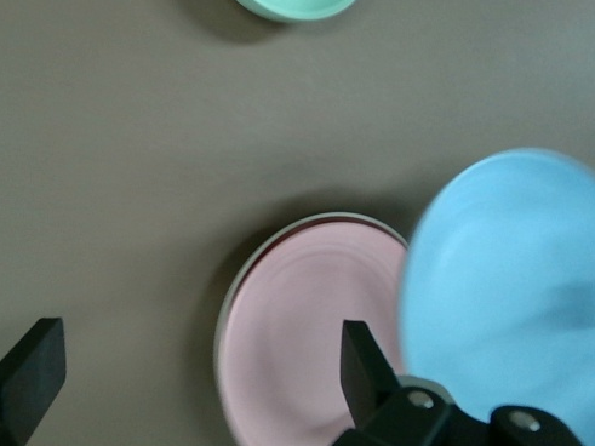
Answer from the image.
Query: Camera-to-beige plate located at (226, 314) range?
1) 33.6 cm
2) 58.9 cm
3) 103.4 cm
4) 181.4 cm
Result: 1
Query: State the lateral offset of the beige plate located at (226, 314) with respect to the gripper tips.
Result: right by 0.6 cm
